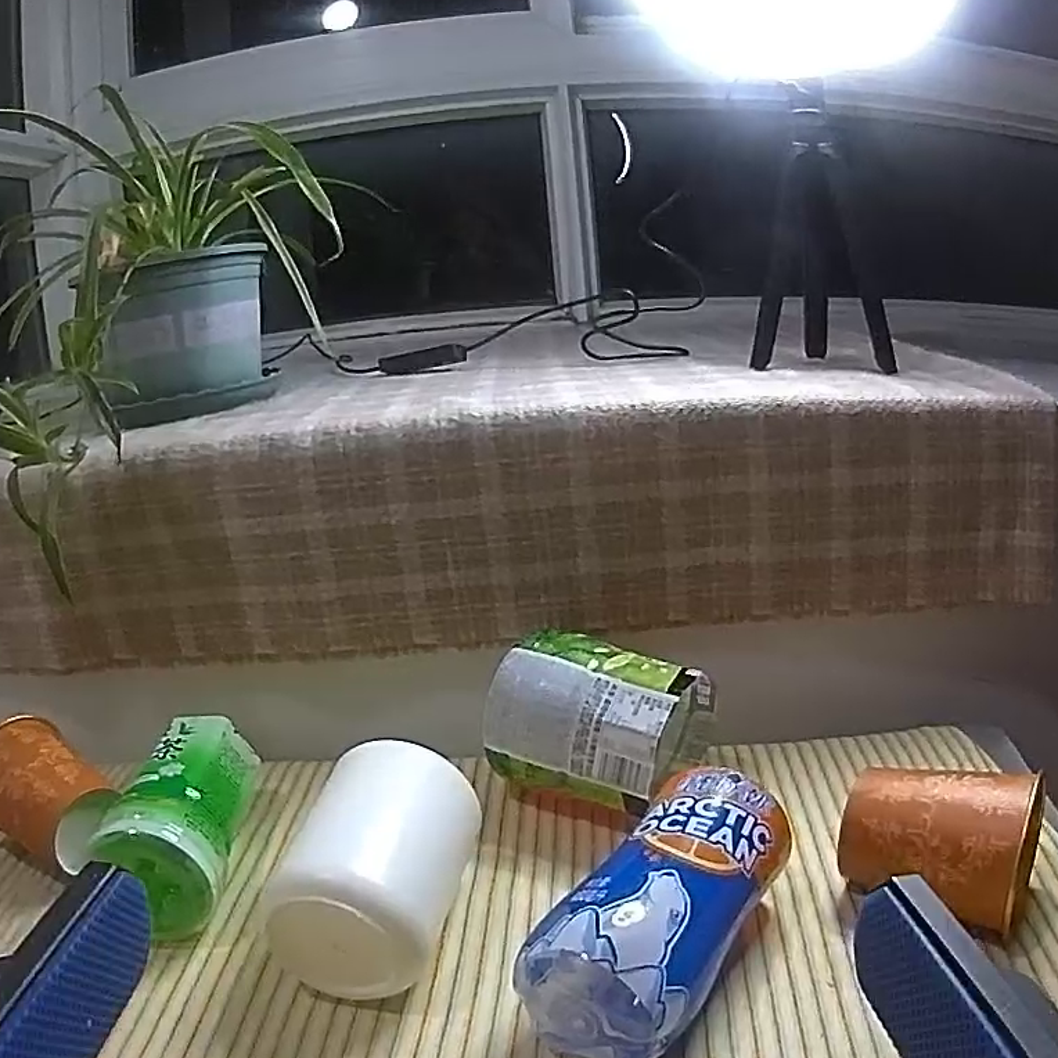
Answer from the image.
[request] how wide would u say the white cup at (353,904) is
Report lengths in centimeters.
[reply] 6.7
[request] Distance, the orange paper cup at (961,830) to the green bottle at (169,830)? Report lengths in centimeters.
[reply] 33.1
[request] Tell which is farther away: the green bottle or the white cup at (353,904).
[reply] green bottle
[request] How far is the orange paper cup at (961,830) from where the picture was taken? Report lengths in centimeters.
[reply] 29.9
